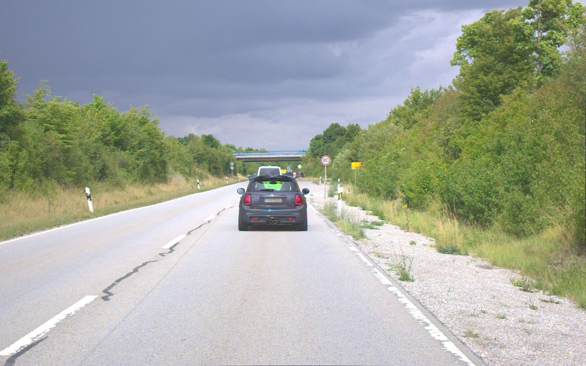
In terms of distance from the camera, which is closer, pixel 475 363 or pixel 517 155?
pixel 475 363

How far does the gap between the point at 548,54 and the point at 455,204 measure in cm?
1116

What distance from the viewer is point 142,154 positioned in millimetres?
78655

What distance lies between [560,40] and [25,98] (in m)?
21.8

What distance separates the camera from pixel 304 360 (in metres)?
8.57

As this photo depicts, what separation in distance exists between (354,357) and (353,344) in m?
0.66

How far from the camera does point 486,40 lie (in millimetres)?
51679

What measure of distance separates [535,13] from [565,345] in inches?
1294

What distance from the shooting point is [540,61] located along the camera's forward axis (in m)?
40.9

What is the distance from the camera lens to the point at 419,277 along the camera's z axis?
15.5 meters

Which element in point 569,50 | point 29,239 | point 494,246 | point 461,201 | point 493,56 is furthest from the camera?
point 493,56

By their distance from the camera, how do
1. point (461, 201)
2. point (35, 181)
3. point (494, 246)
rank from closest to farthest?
1. point (494, 246)
2. point (461, 201)
3. point (35, 181)

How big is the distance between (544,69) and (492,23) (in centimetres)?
630

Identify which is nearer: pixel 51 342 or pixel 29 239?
pixel 51 342

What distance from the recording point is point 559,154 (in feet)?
78.1

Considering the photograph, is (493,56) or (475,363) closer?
(475,363)

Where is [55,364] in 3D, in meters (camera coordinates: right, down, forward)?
(-1.86, 1.45, 8.24)

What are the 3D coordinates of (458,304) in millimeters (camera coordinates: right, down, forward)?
(2037, 1521, 12741)

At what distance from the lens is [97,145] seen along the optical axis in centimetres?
6105

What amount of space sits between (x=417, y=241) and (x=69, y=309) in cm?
1472

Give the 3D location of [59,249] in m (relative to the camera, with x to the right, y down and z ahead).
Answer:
(-4.52, 1.36, 20.37)

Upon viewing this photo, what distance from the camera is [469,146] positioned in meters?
34.2

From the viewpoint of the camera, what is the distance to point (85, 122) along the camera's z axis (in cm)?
6192
